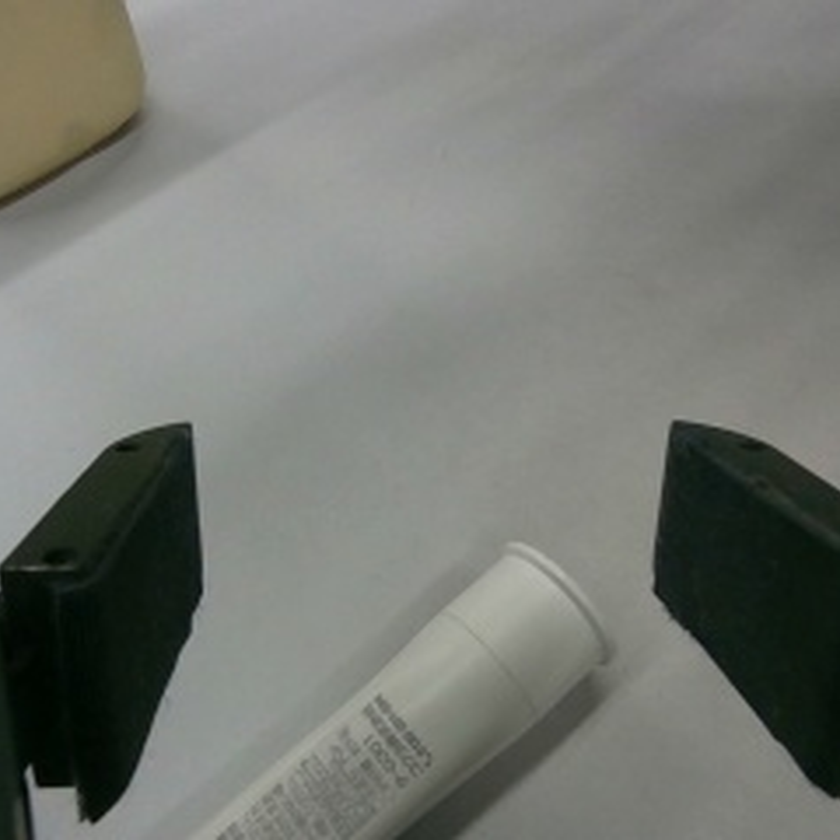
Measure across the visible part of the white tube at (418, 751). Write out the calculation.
Physical span ≈ 2.0 cm
Endpoints: (362, 690), (452, 788)
Span in pixels = √((452 − 362)² + (788 − 690)²) = 133 px
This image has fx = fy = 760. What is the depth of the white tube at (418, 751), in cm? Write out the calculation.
Depth = focal length × physical span / span in pixels = 760 × 2.0 / 133 = 11.4 cm
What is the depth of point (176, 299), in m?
0.207
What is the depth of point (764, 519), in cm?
7.8
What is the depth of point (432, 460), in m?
0.172
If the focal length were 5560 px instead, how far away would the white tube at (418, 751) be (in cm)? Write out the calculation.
Depth = focal length × physical span / span in pixels = 5560 × 2.0 / 133 = 83.6 cm
